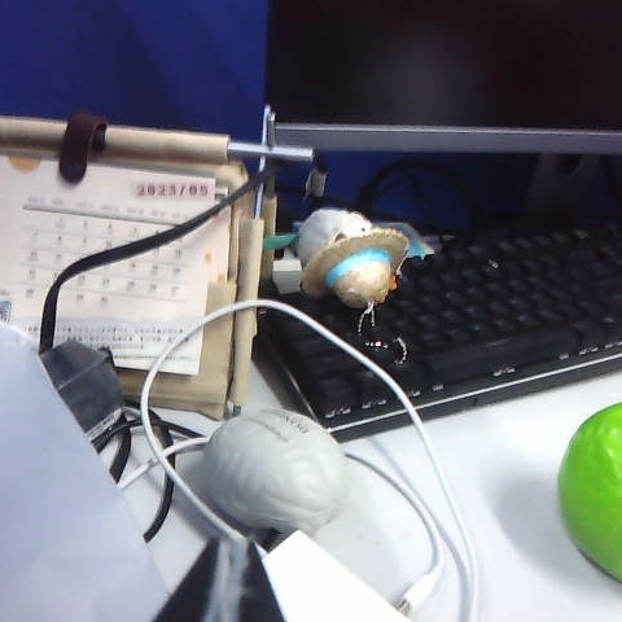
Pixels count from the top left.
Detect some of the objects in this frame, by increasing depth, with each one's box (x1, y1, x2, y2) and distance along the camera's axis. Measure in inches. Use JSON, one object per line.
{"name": "white power adapter", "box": [262, 531, 407, 622], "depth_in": 8.9}
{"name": "white cable", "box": [346, 452, 444, 617], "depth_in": 10.1}
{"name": "black power adapter", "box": [40, 341, 123, 439], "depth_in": 11.8}
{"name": "white cable", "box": [118, 437, 209, 490], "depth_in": 12.6}
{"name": "straw hat keychain", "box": [297, 209, 409, 308], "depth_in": 14.5}

